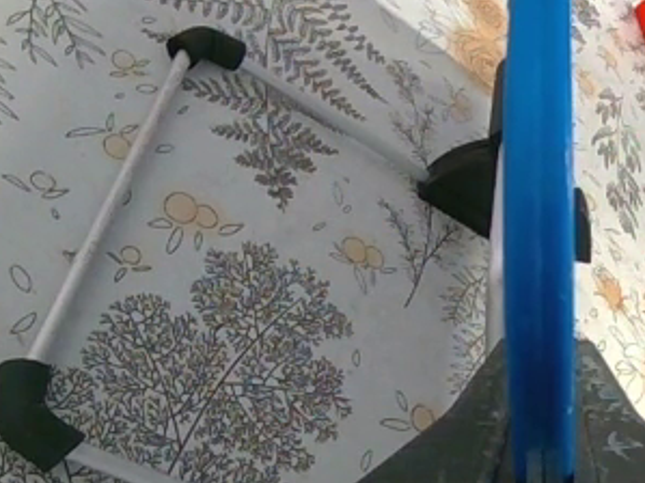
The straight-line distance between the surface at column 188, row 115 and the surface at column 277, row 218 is 42 millimetres.
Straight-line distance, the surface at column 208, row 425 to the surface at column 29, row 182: 78 millimetres.
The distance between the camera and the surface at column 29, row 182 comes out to 263 millimetres.
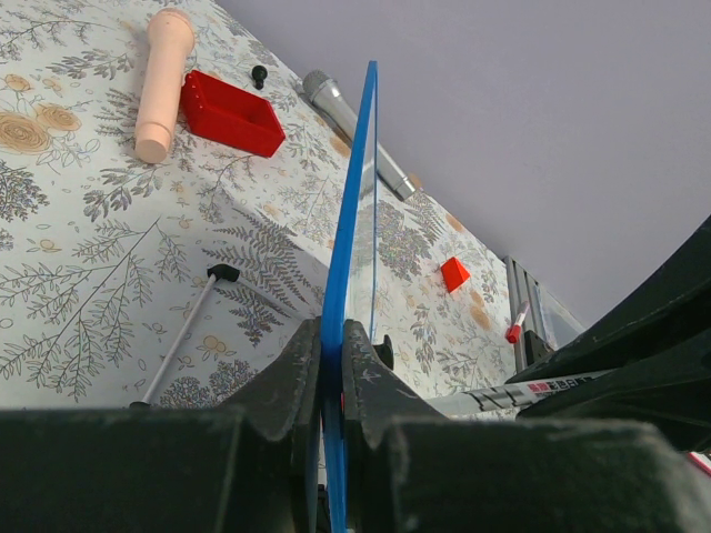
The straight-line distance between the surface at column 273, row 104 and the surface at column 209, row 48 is 107 millimetres.
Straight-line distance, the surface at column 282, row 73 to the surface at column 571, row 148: 467 millimetres.
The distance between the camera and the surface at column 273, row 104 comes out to 630 millimetres.
